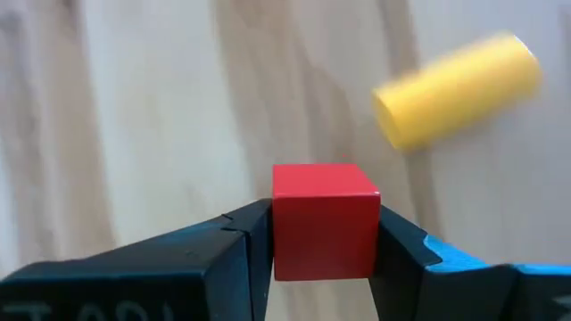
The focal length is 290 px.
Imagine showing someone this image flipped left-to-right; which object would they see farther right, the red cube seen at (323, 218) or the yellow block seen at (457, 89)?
the red cube
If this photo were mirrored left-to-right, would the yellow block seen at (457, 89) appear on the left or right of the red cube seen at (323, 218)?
left
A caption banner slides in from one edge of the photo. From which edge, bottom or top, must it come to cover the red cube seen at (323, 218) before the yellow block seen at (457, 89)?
bottom
